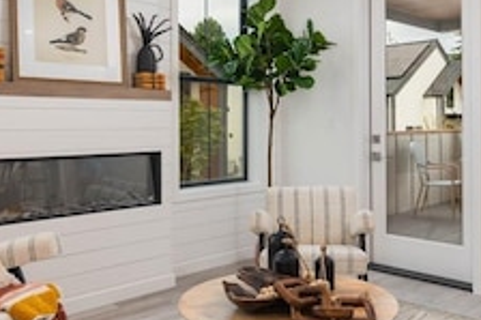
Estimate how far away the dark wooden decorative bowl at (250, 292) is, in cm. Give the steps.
Opposite edges: (221, 281), (286, 312)
Real span ≈ 28.6 cm
Span in pixels = √((286 − 221)² + (312 − 281)²) = 72 px
Focal length ≈ 560 px
Distance = focal length × real span ÷ span in pixels = 560 × 28.6 ÷ 72 = 222.4 cm
